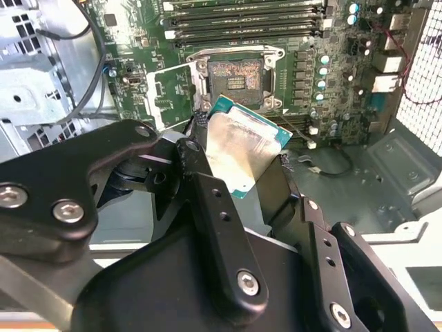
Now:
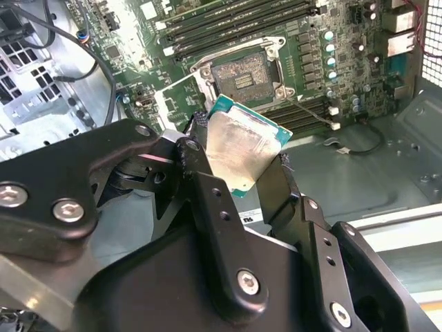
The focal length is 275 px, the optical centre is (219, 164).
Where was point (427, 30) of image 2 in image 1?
[409, 77]
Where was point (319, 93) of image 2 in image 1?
[304, 111]
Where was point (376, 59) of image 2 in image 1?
[360, 92]
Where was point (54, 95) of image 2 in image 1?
[33, 49]
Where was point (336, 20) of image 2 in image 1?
[334, 47]
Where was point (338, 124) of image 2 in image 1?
[314, 144]
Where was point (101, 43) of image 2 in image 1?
[99, 8]
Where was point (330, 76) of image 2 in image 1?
[317, 97]
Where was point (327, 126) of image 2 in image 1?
[303, 144]
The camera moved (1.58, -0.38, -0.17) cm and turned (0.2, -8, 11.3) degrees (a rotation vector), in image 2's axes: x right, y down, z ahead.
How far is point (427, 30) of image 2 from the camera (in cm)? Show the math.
Same point in image 1: (409, 77)
Lens distortion: small
Without the rotation = (409, 77) rotated by (-0.2, 8, -11.3) degrees = (447, 25)
Disparity in x = 447 - 427 = 20 px
Pixels from centre = 447 - 219 = 228 px
Depth = (focal length × move right - pixels from centre × move ahead) / disparity = (275 × 1.58 - 228 × (-0.17)) / 20 = (434.5 - (-38.76)) / 20 = 473.26 / 20 = 23.7 cm
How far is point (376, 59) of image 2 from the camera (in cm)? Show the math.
Same point in image 1: (360, 92)
Lens distortion: small
Without the rotation = (360, 92) rotated by (-0.2, 8, -11.3) degrees = (393, 55)
Disparity in x = 393 - 376 = 17 px
Pixels from centre = 393 - 219 = 174 px
Depth = (focal length × move right - pixels from centre × move ahead) / disparity = (275 × 1.58 - 174 × (-0.17)) / 17 = (434.5 - (-29.58)) / 17 = 464.08 / 17 = 27.3 cm
